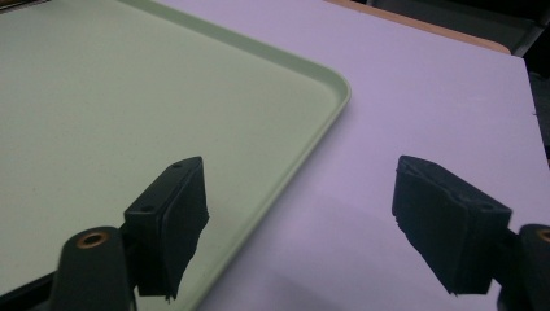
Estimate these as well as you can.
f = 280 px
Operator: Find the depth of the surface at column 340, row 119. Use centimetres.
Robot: 21.9 centimeters
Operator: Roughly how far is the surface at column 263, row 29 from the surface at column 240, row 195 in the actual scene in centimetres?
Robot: 21.9 centimeters
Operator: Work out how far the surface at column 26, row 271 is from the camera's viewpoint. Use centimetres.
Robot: 12.2 centimeters
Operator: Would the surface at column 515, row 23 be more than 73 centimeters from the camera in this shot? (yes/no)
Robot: yes
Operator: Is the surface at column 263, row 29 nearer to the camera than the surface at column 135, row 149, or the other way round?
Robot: the surface at column 135, row 149
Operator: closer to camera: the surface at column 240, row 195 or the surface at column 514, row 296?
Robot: the surface at column 514, row 296
